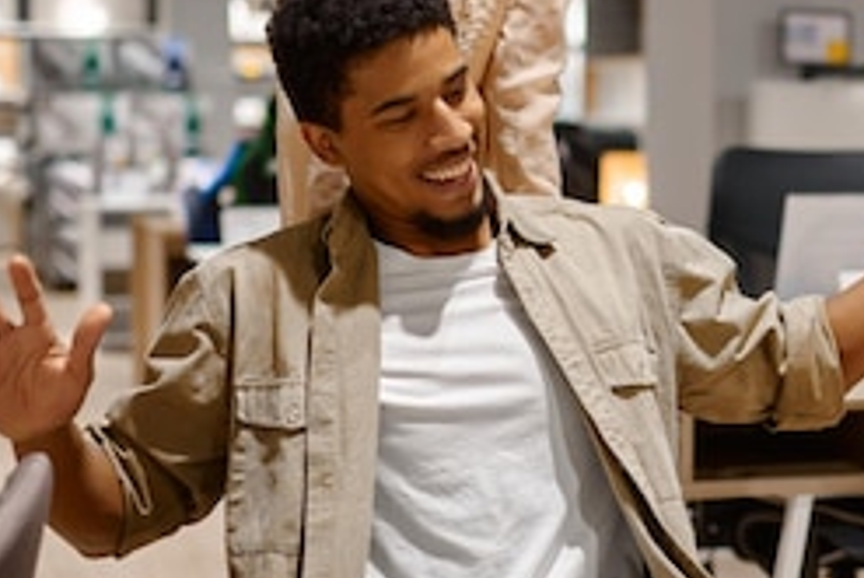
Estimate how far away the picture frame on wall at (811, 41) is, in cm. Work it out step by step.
Opposite edges: (777, 40), (854, 40)
True size ≈ 27.1 cm
Size in the image = 854 - 777 = 77 px
Focal length ≈ 2030 px
Depth = focal length · true size / size in the image = 2030 · 27.1 / 77 = 714.5 cm
